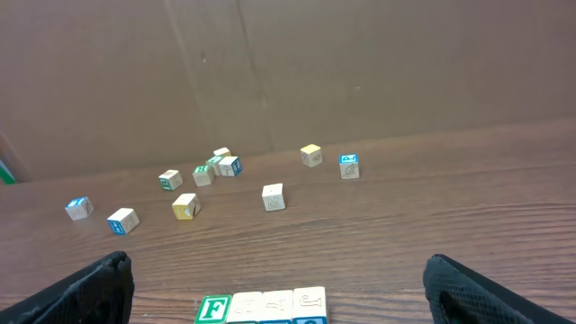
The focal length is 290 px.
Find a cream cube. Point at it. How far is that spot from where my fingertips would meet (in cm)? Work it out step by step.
Where the fingertips would meet: at (284, 267), depth ≈ 9.5 cm
Cream cube: at (122, 220), depth ≈ 46.6 cm
Ahead = object depth - fingertip depth = 46.6 - 9.5 = 37.1 cm
Right of the fingertips ≈ -26.1 cm
Down from the fingertips ≈ 6.2 cm
Total distance = sqrt(ahead^2 + right^2 + down^2) = sqrt(37.1^2 + (-26.1)^2 + 6.2^2) = 45.8 cm
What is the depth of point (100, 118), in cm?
72.3
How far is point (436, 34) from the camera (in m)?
0.506
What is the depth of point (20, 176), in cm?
90.3
